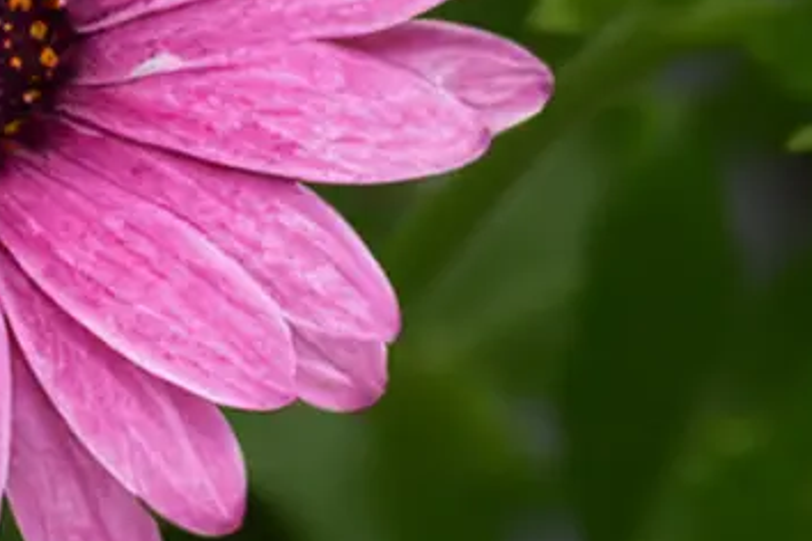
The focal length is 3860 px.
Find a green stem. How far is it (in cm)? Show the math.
Location: (524, 150)
Opposite edges: (391, 276), (659, 17)
Apparent span = sqrt((659 - 391)**2 + (276 - 17)**2) = 373 px
Actual span ~ 2.0 cm
Depth = focal length * actual span / apparent span = 3860 * 2.0 / 373 = 20.7 cm
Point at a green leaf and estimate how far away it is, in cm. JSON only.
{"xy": [645, 342], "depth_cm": 24.7}
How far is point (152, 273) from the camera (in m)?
0.184
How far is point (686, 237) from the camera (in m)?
0.242
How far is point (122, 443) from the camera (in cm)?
18.1
